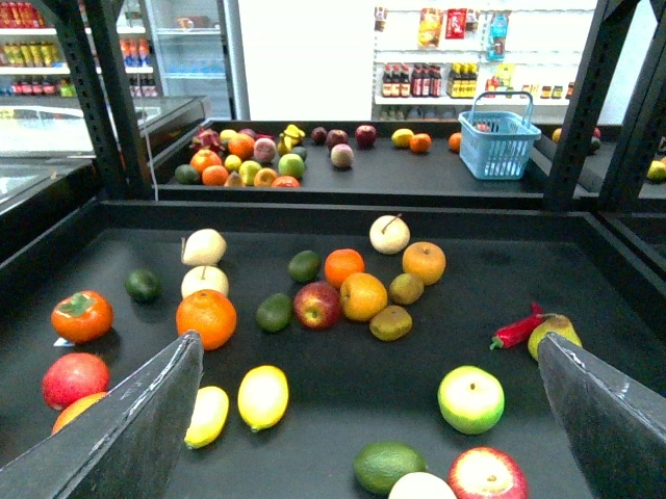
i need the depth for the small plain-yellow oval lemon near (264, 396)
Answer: It's roughly 537 mm from the lens.
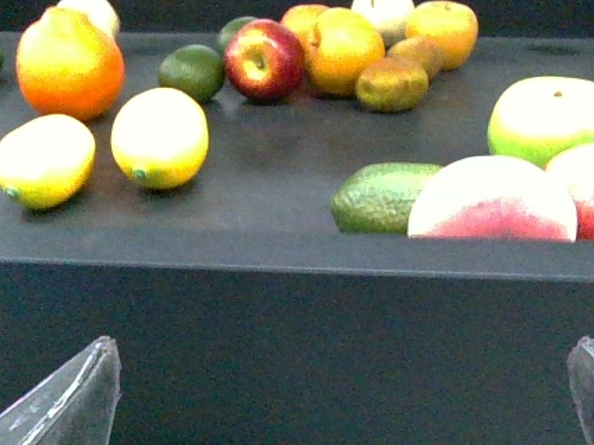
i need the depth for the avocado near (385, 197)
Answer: It's roughly 305 mm from the lens.
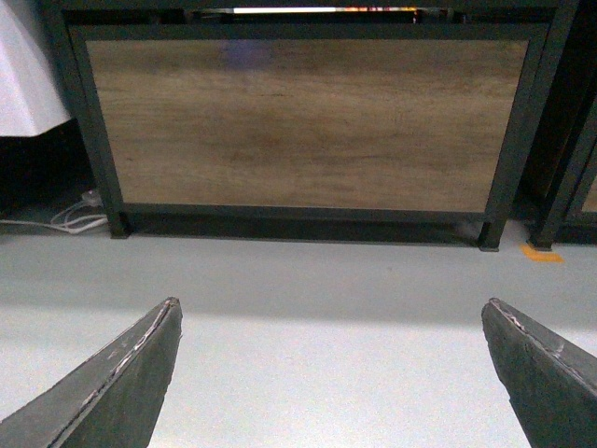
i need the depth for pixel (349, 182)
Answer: It's roughly 942 mm from the lens.
